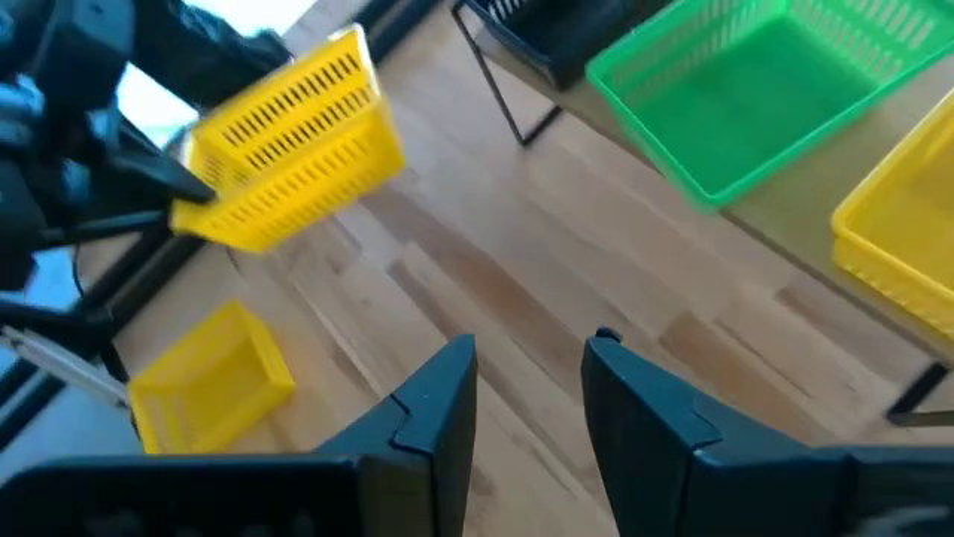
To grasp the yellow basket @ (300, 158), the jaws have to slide left.
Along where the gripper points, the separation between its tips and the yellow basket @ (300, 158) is 20.4 centimetres.
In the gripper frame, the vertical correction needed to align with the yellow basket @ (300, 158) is 1.6 centimetres up.
